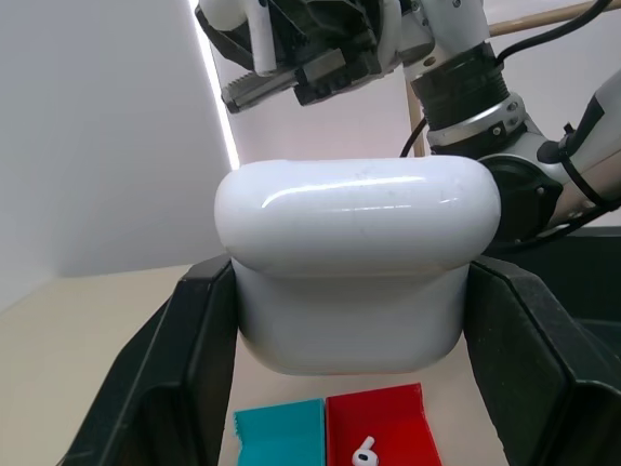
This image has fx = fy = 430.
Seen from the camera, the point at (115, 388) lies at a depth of 6.2 centimetres.
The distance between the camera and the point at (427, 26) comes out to 27.0 centimetres.
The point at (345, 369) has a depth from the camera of 9.3 centimetres.
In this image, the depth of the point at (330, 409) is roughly 31.1 centimetres.
